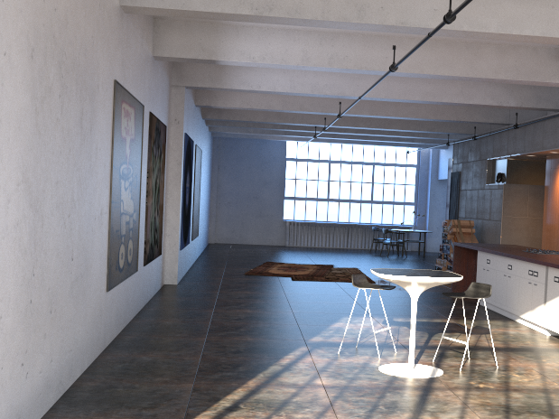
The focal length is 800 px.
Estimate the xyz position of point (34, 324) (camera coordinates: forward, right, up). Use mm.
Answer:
(5368, -1599, -758)

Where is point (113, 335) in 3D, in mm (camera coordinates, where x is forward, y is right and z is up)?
(8696, -1772, -1352)

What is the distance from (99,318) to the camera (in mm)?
7815

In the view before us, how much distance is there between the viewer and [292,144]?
27.4m

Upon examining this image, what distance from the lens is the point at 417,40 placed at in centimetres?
1133

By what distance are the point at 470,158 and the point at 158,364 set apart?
13.5 meters

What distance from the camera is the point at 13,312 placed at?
4.87 meters

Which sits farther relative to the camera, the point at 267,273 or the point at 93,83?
the point at 267,273

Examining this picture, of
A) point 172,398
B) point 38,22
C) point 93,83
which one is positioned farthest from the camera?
point 93,83

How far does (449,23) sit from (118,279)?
4.42 meters

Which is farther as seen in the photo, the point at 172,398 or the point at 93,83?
the point at 93,83

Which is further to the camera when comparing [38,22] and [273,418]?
[273,418]

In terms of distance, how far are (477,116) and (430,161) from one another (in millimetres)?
10104

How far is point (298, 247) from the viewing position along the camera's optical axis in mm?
26509

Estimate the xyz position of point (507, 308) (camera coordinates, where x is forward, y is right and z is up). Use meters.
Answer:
(11.38, 3.32, -1.44)

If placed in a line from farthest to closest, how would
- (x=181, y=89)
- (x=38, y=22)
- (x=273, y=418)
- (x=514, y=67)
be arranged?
(x=181, y=89), (x=514, y=67), (x=273, y=418), (x=38, y=22)

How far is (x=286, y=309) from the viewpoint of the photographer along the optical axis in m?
11.6

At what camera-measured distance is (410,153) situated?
27.6 m

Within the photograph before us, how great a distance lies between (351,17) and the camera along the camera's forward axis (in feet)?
27.5

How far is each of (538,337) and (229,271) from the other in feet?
27.9

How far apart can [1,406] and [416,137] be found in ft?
60.5

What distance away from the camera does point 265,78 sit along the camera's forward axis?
14.1 meters

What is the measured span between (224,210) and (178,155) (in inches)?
515
